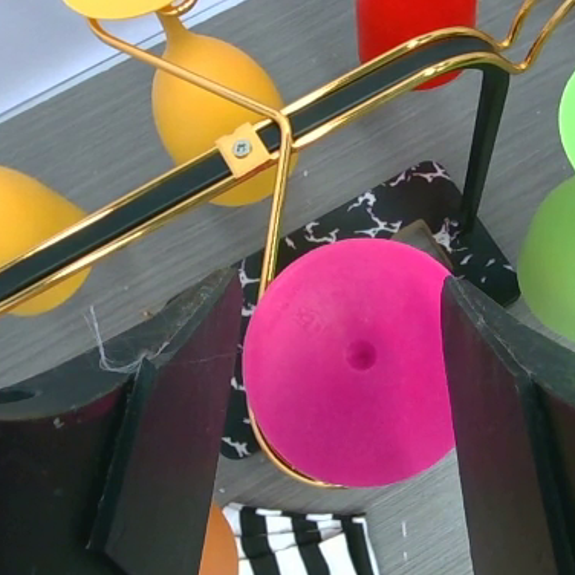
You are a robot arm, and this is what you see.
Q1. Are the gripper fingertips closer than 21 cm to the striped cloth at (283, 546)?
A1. no

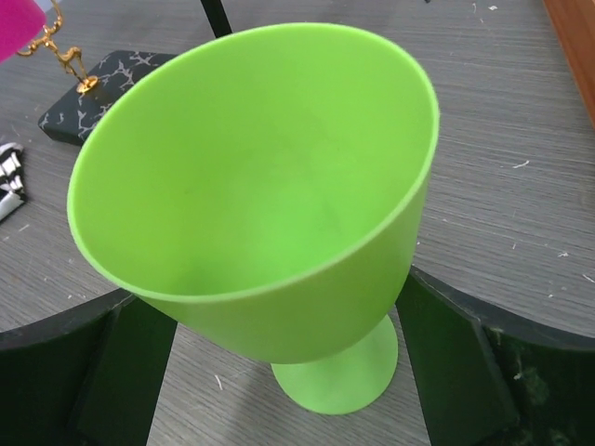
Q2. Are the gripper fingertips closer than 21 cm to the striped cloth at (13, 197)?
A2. no

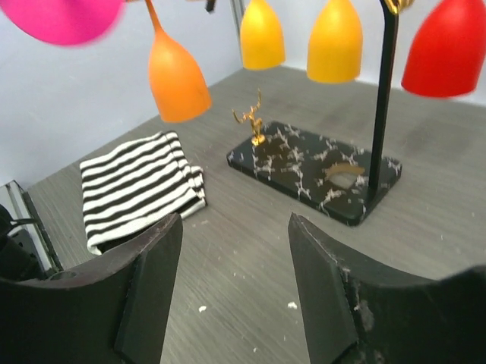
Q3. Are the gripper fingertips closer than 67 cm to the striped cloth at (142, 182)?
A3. yes

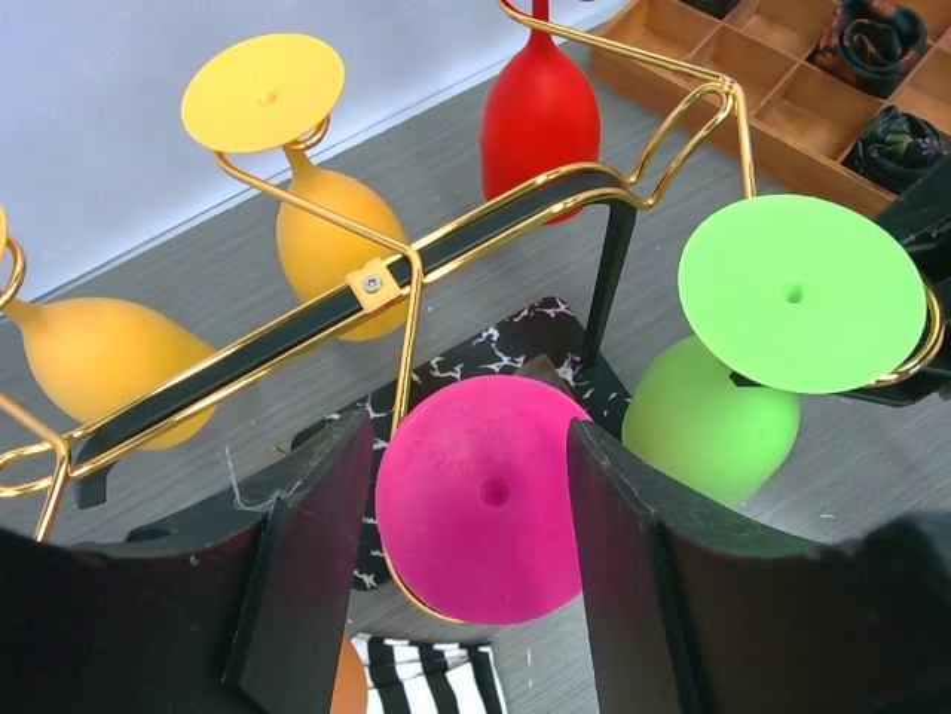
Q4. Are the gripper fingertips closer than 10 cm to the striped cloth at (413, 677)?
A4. no

